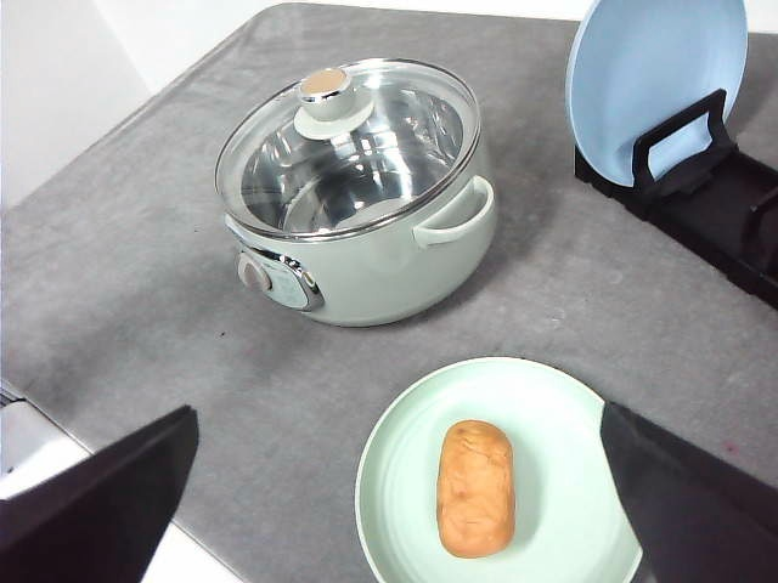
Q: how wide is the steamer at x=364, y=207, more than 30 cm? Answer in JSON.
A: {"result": false}
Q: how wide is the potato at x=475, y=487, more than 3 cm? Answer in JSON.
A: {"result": true}
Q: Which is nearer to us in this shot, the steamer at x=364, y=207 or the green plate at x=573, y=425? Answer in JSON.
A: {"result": "green plate"}
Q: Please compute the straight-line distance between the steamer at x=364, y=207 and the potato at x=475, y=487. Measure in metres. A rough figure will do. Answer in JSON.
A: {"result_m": 0.33}
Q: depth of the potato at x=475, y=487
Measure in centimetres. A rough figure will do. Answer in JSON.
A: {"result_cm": 36}
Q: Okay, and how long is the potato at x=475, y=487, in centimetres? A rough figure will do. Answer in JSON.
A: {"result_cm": 9}
